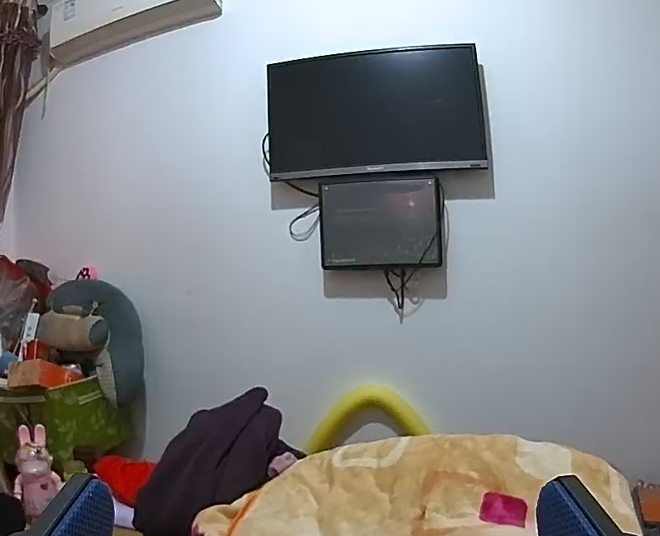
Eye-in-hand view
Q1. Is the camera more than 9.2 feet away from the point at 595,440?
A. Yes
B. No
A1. B

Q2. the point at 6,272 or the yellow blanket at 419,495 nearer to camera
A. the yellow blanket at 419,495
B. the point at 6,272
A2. A

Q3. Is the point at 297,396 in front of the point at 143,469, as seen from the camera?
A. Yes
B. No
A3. B

